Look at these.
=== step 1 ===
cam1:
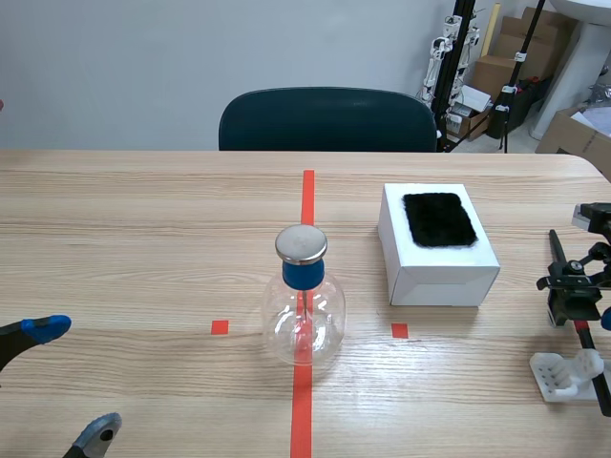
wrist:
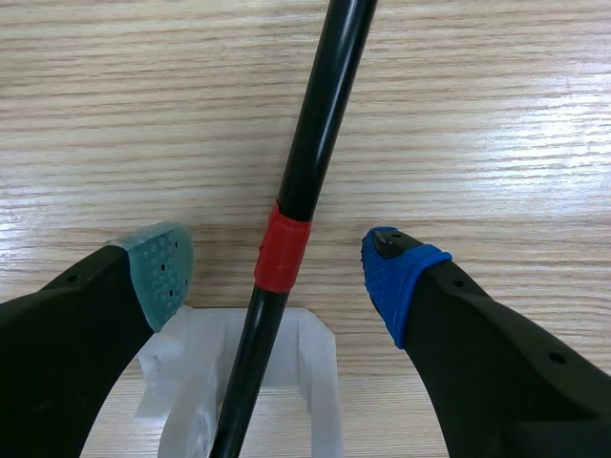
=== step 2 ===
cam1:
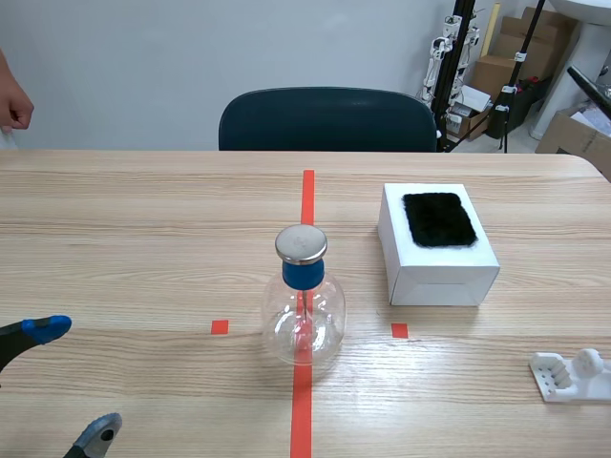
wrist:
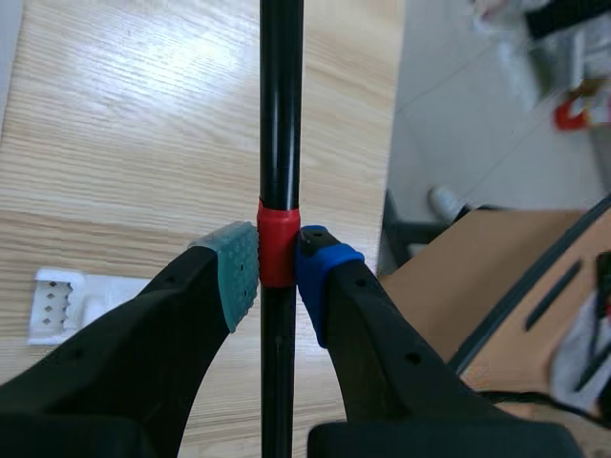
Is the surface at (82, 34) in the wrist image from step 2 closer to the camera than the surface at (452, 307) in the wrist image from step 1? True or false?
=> false
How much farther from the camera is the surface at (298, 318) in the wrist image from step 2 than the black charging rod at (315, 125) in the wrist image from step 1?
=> 25.2 centimetres
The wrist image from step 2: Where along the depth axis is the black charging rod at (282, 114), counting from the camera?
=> about 10.0 centimetres
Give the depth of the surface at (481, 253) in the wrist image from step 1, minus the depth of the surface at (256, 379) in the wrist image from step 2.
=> -18.0 centimetres
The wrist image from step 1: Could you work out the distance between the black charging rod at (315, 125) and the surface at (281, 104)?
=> about 3.0 centimetres
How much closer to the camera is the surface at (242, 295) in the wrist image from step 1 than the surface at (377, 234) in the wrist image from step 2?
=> 25.0 centimetres
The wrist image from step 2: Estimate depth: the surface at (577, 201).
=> about 222.7 centimetres
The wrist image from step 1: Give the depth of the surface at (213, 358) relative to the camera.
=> about 13.7 centimetres
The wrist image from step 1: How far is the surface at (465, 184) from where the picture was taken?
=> about 13.9 centimetres
